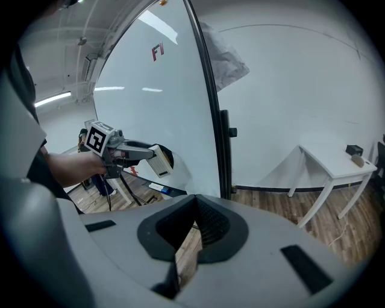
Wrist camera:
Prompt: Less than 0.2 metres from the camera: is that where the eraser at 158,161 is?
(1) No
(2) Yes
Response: (1) No

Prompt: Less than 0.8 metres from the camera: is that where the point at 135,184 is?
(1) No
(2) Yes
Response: (1) No

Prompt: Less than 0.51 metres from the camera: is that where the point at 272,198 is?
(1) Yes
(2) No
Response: (2) No

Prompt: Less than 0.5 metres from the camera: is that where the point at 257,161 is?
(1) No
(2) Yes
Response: (1) No

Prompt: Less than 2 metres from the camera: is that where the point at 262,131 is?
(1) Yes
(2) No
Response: (1) Yes

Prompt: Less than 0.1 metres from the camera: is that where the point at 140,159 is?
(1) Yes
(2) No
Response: (2) No

